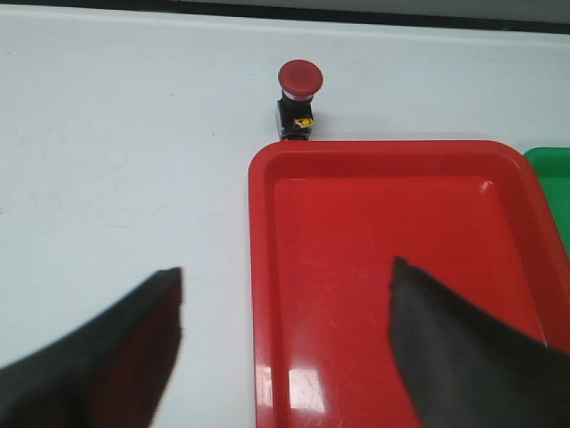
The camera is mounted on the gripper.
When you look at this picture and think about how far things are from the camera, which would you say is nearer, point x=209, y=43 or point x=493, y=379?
point x=493, y=379
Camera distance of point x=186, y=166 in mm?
410
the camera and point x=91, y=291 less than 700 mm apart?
Yes
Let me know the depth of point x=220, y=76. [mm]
464
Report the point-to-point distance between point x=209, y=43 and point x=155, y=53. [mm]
59
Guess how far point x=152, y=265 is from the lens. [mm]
362
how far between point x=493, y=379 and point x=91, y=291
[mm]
335
